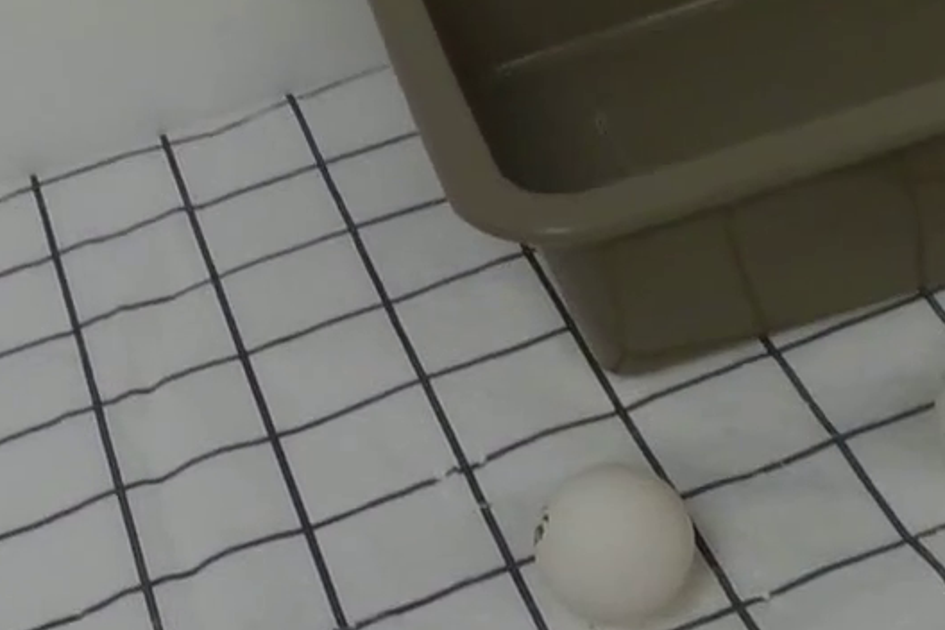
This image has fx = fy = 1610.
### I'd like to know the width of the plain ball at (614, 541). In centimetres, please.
Roughly 3.9 cm.

